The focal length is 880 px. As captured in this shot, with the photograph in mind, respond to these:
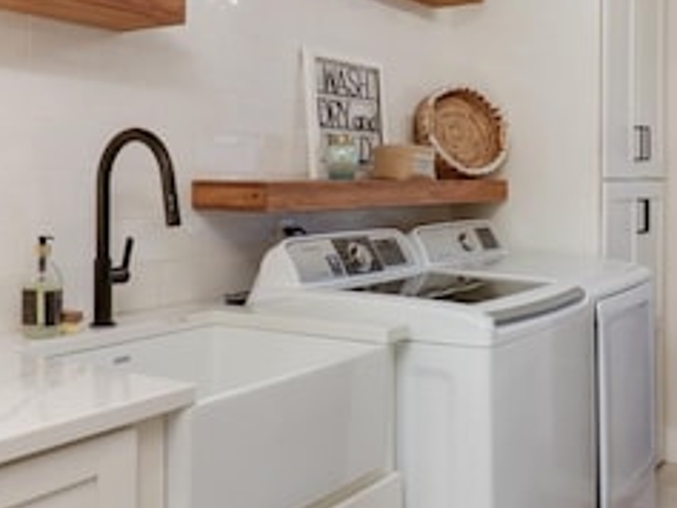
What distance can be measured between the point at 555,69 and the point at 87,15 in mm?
1916

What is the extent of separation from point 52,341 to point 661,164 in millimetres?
2779

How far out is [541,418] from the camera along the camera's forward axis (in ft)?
6.82

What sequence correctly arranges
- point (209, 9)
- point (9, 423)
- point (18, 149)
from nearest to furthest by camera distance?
point (9, 423)
point (18, 149)
point (209, 9)

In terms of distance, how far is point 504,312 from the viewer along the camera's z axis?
1.94m

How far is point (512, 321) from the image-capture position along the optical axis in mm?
1953

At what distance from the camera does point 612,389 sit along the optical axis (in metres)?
2.45

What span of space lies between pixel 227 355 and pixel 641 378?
52.4 inches

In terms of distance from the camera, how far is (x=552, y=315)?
2.14 m

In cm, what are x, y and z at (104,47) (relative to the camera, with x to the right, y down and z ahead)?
(-54, -48, 206)

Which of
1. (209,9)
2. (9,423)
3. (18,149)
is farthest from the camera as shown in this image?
(209,9)

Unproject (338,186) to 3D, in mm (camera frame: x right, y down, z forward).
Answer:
(6, -190, 2444)

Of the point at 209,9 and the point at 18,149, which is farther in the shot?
the point at 209,9

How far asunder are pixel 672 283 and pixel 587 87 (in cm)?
112

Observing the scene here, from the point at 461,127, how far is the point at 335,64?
0.70 meters

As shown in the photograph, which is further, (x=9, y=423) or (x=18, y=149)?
(x=18, y=149)

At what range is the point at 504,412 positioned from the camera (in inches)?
75.4

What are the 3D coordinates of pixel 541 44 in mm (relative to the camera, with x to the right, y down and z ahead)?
(781, -804, 3272)

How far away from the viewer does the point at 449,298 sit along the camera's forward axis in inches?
85.0

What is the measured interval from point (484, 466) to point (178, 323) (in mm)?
770

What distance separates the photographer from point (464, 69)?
343 cm

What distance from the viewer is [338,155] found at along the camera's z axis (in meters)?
2.59
